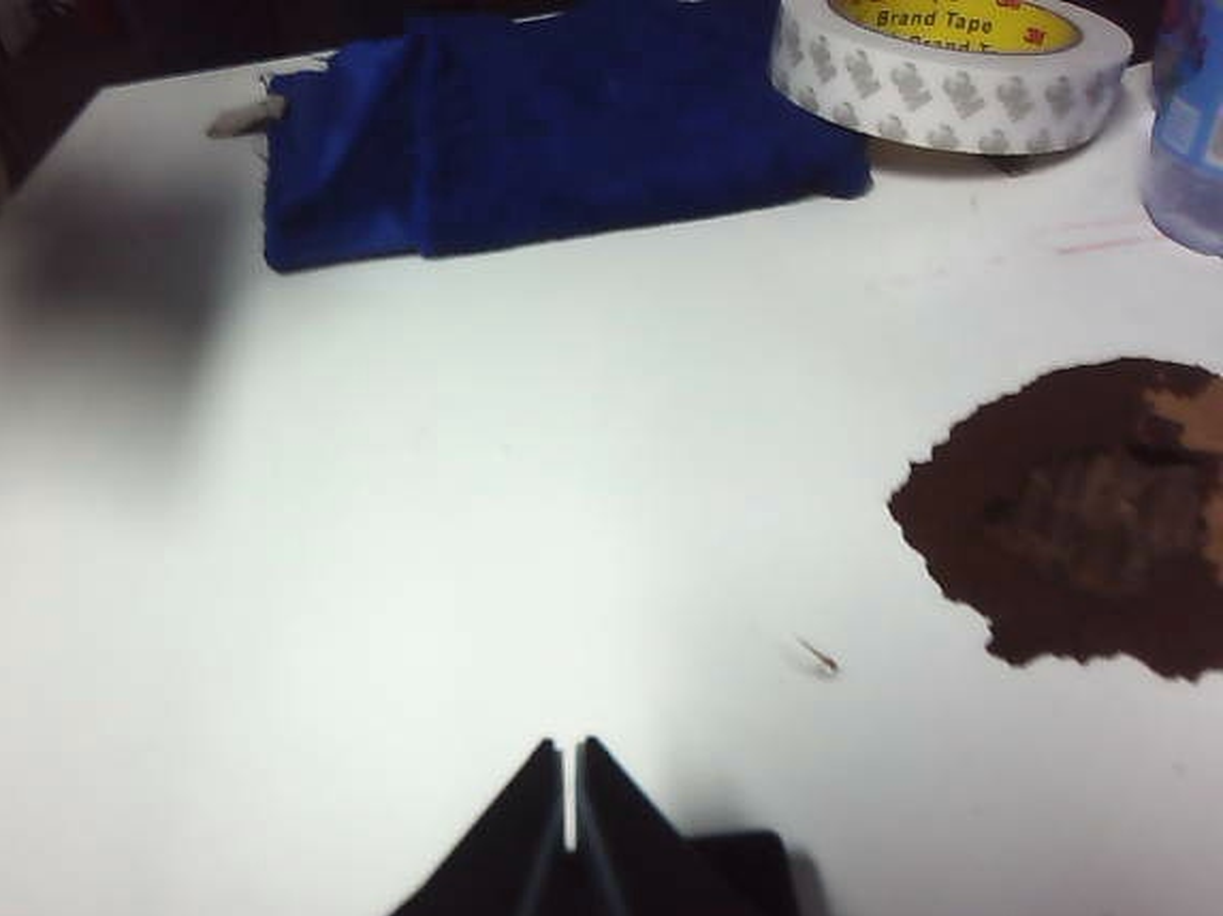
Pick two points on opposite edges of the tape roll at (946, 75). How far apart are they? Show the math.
Real size: about 11.0 cm
Edge pixels: (771, 79), (1121, 79)
Size in pixels = 1121 - 771 = 350 px
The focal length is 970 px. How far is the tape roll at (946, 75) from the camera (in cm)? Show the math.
Depth = focal length * real size / size in pixels = 970 * 11.0 / 350 = 30.5 cm
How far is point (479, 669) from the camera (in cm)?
19.9
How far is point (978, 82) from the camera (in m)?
0.294
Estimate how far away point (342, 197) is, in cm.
34.2
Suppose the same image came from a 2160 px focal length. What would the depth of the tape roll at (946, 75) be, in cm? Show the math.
Depth = focal length * real size / size in pixels = 2160 * 11.0 / 350 = 67.9 cm
